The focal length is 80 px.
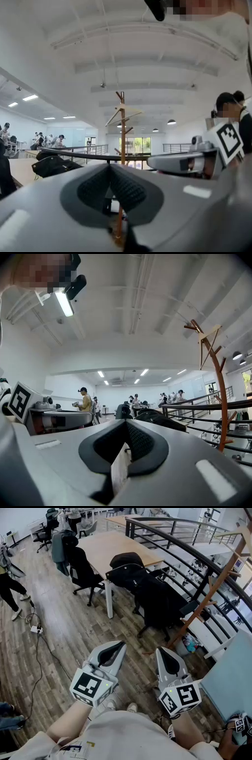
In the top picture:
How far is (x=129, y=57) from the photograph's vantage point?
92.77 inches

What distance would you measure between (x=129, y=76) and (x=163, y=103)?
3264 mm

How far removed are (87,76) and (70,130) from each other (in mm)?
4665

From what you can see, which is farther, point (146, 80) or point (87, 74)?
point (146, 80)

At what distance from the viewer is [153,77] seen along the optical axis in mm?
3508

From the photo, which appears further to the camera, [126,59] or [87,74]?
[87,74]

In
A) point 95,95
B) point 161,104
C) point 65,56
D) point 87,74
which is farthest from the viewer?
point 161,104

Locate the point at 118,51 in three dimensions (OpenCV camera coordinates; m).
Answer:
(-0.125, -2.254, 2.034)

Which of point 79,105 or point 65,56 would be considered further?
point 79,105

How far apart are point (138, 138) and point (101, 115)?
152.99 inches

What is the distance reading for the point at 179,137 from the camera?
22.427 ft

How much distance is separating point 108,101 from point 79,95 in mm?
2531

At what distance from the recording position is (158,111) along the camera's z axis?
271.45 inches

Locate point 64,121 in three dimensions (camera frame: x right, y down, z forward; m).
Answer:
(-5.088, -0.320, 5.803)

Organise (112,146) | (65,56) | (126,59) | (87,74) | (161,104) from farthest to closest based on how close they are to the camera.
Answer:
1. (112,146)
2. (161,104)
3. (87,74)
4. (126,59)
5. (65,56)

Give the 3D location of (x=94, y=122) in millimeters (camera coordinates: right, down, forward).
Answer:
(-1872, -212, 4776)

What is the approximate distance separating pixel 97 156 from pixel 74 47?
288.5 cm

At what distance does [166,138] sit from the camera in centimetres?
818.1

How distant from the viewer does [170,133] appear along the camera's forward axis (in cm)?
783.1

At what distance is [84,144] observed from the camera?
5794mm

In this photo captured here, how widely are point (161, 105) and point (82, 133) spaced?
6259 millimetres

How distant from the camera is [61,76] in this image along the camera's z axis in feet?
5.728

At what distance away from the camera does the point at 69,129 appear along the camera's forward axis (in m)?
5.752
